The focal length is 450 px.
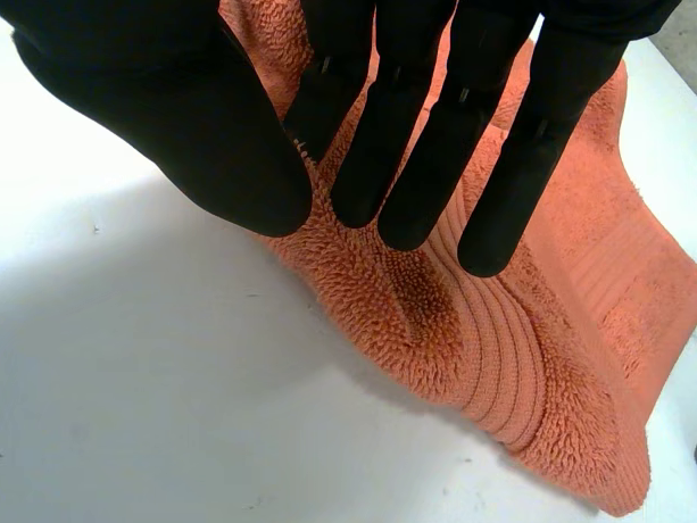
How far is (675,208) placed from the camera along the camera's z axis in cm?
32.9

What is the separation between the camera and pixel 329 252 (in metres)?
0.141

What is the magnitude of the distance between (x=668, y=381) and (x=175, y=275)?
240 millimetres

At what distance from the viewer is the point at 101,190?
132mm

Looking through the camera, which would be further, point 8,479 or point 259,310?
point 259,310

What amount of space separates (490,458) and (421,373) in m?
0.043

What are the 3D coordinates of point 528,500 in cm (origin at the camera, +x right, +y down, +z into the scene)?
(6.2, 8.3, 15.4)

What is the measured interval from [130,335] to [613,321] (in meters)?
0.214

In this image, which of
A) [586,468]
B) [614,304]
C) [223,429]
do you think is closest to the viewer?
[223,429]

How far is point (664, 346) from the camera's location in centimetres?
22.8

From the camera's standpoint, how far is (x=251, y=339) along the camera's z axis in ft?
0.441

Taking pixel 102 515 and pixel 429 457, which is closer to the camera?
pixel 102 515

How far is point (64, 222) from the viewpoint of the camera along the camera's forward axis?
123mm

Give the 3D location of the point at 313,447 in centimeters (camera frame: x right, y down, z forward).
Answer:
(-1.0, 5.3, 12.8)

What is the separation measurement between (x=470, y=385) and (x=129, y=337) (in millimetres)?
106

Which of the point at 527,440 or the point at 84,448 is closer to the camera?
the point at 84,448

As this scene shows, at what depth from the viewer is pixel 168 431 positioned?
113 millimetres

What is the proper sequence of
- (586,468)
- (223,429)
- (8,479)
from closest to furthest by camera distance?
(8,479)
(223,429)
(586,468)

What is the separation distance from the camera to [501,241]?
119mm

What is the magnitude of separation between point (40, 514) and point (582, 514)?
0.171 metres

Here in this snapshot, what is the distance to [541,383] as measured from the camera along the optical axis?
0.159 meters

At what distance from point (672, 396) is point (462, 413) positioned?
0.141 m

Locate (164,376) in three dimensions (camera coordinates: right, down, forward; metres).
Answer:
(-0.049, 0.031, 0.118)
